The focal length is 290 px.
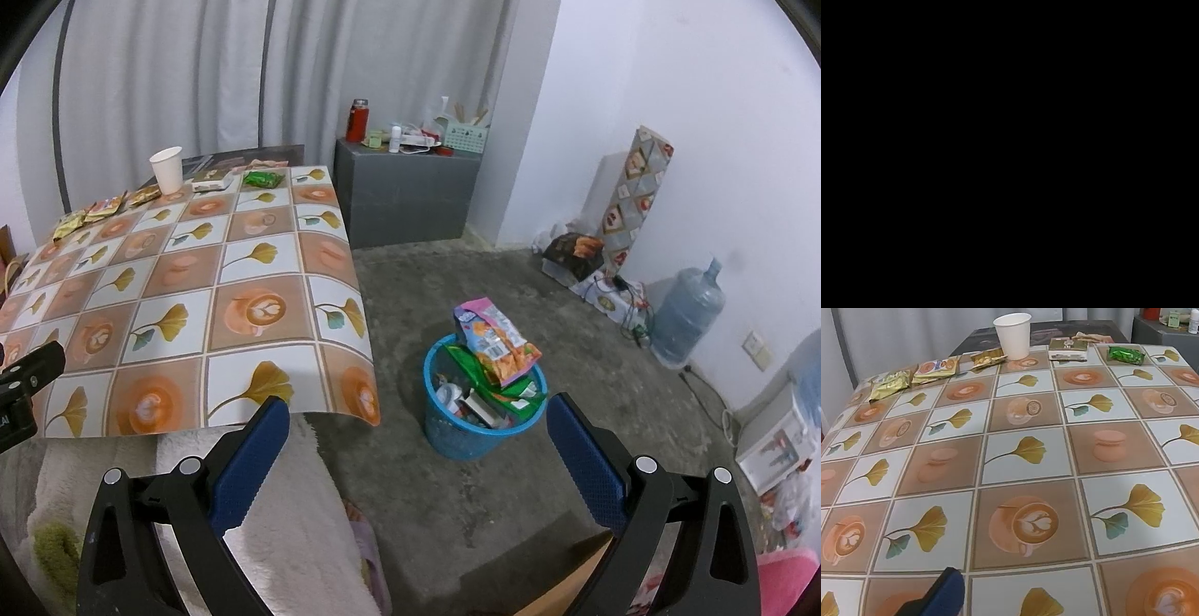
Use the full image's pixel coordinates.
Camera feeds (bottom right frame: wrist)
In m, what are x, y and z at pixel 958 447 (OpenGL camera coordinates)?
(-0.065, 0.018, -0.365)

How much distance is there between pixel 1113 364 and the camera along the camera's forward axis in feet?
1.683

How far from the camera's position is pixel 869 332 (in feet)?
3.885

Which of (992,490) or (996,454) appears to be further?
(996,454)

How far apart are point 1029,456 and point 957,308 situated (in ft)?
3.590

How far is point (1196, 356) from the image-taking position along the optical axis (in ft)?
3.140

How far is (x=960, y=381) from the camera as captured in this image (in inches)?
21.15

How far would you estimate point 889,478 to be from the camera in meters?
0.342

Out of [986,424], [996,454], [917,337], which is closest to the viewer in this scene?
[996,454]

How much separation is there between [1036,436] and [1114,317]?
1.082 m

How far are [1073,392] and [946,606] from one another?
39.3cm

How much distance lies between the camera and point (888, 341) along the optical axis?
4.004ft

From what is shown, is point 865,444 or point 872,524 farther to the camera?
point 865,444

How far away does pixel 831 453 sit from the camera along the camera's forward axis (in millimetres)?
429

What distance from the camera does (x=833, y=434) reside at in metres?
0.483

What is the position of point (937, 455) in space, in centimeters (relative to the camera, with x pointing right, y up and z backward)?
(-9.1, 1.0, -36.0)

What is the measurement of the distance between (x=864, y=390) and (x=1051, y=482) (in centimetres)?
55.9
